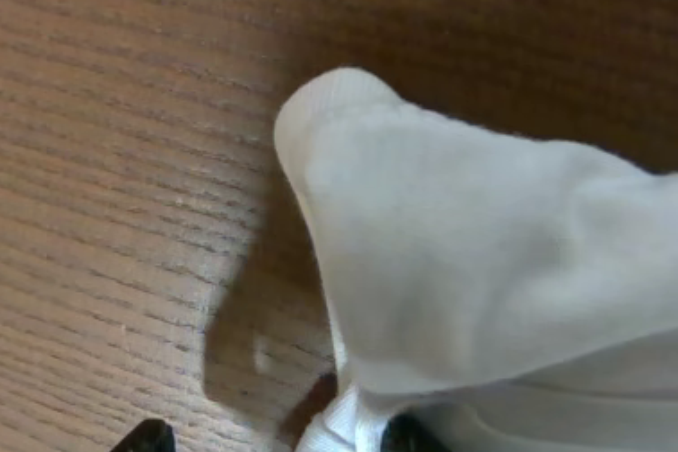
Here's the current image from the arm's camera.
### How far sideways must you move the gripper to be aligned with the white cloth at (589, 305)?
Right: 0.044 metres.

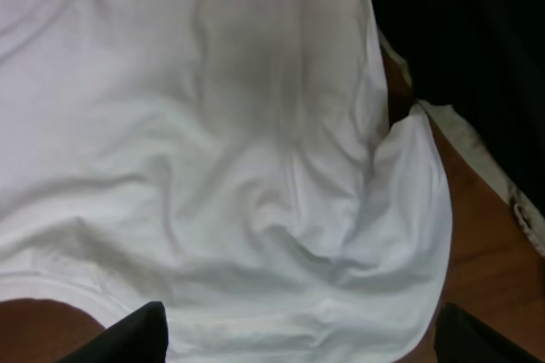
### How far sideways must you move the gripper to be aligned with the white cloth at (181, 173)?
Left: 0.098 metres.

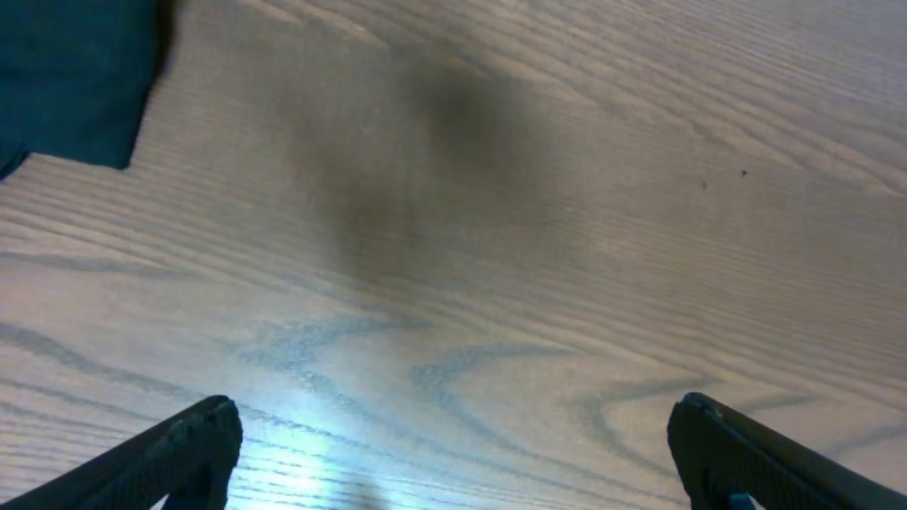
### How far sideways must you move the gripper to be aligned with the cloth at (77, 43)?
Left: 0.213 metres.

